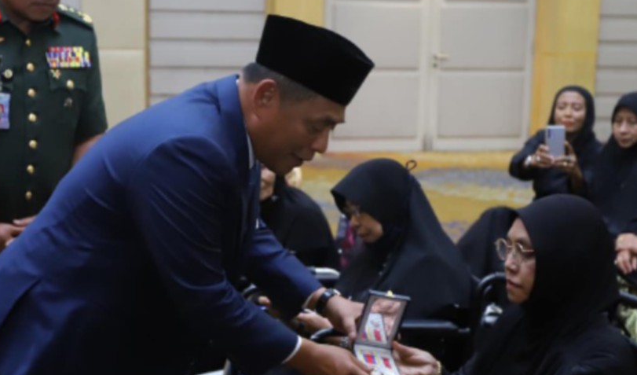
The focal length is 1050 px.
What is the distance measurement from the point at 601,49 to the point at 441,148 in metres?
1.94

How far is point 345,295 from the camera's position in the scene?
3.84 meters

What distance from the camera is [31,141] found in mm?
3073

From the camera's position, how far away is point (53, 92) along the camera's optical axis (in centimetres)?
311

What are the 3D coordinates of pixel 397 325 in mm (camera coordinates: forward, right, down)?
(2609, 196, 344)

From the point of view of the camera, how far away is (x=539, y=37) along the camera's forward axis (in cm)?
1063

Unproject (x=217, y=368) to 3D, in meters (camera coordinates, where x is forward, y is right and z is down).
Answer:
(3.93, -0.38, 0.68)

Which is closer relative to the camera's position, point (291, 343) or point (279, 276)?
point (291, 343)

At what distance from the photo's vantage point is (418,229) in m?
3.74

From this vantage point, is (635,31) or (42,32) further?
(635,31)

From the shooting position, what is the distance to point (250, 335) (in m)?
2.09

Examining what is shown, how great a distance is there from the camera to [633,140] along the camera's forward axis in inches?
213

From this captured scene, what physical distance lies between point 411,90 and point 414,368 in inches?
316

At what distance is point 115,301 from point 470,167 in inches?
316

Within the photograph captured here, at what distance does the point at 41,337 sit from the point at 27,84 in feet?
3.68

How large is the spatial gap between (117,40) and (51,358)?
293 inches

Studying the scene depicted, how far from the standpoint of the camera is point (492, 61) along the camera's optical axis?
10661mm

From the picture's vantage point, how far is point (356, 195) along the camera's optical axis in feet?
12.3

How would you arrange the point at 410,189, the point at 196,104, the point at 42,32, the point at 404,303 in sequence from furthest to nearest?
the point at 410,189
the point at 42,32
the point at 404,303
the point at 196,104

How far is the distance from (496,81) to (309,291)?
8.38m

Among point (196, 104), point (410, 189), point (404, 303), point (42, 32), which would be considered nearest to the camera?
point (196, 104)

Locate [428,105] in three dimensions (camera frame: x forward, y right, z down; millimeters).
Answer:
(10593, 1116, -829)

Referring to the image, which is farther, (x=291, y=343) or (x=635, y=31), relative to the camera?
(x=635, y=31)
